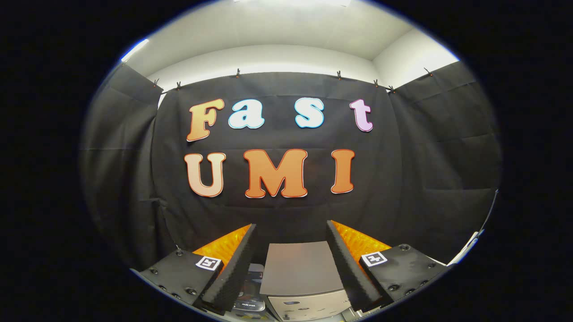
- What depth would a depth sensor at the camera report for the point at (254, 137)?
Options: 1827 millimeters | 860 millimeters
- 860 millimeters
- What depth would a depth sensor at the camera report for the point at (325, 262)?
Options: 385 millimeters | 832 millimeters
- 385 millimeters
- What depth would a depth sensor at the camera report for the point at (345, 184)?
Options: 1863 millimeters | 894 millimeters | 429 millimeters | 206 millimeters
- 894 millimeters
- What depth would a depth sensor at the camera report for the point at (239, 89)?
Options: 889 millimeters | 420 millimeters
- 889 millimeters
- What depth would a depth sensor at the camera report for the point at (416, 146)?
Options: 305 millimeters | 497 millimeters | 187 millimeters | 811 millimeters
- 811 millimeters
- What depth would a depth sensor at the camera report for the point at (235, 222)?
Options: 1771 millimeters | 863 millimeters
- 863 millimeters
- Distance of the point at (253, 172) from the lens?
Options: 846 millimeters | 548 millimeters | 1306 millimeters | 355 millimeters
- 846 millimeters
